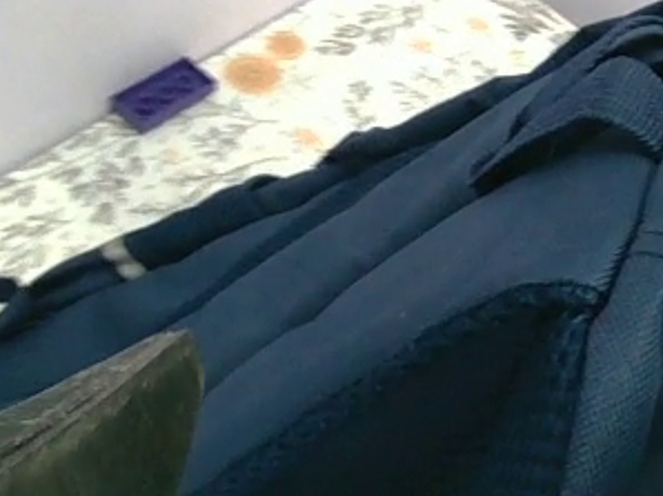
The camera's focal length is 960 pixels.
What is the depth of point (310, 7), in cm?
74.0
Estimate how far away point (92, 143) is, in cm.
61.4
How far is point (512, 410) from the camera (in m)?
0.156
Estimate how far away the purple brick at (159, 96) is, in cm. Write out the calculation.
Physical size ~ 6.3 cm
Edge pixels: (122, 117), (204, 72)
Size in the image = sqrt((204 - 122)**2 + (117 - 72)**2) = 94 px
Distance from the camera = focal length * physical size / size in the image = 960 * 6.3 / 94 = 64.3 cm
